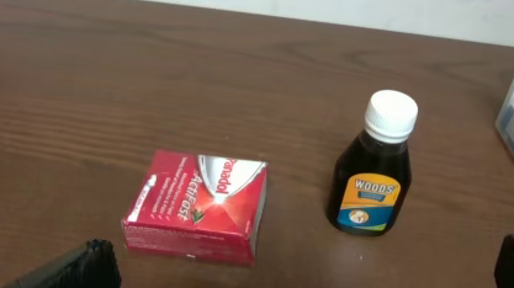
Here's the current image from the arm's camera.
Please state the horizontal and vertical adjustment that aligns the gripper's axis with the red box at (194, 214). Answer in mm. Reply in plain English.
Aligning the claw with the red box at (194, 214) in gripper coordinates takes 67 mm left and 100 mm down.
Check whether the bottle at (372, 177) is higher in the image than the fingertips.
Yep.
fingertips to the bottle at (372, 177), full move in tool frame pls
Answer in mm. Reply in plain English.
The TCP reaches the bottle at (372, 177) after a tool-frame translation of 50 mm right, 79 mm down and 148 mm forward.
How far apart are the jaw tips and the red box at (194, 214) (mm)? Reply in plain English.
The red box at (194, 214) lies roughly 181 mm from the fingertips.
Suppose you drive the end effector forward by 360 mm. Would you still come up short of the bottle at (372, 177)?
Nope
